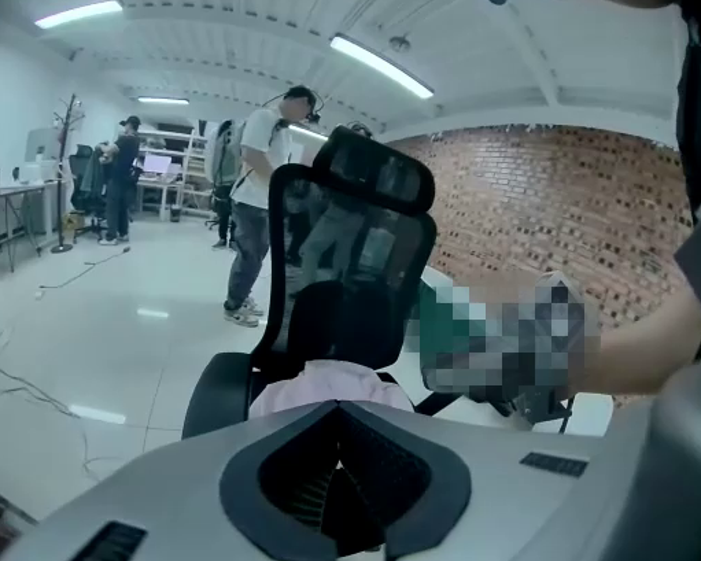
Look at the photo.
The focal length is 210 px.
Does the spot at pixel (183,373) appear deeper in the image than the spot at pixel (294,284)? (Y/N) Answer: Y
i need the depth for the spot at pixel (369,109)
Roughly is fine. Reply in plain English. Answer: Its depth is about 378 centimeters.
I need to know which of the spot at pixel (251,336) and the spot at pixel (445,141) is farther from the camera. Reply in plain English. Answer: The spot at pixel (445,141) is deeper.
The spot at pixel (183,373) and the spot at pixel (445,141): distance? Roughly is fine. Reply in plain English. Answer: I'd say 399 centimeters.
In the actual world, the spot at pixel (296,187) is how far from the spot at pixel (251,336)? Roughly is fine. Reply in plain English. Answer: The distance is about 116 centimeters.
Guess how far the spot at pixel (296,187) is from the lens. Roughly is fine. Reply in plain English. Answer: Around 48 centimeters.
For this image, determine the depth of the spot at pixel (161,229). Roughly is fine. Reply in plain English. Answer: The camera is 263 centimeters from the spot at pixel (161,229).
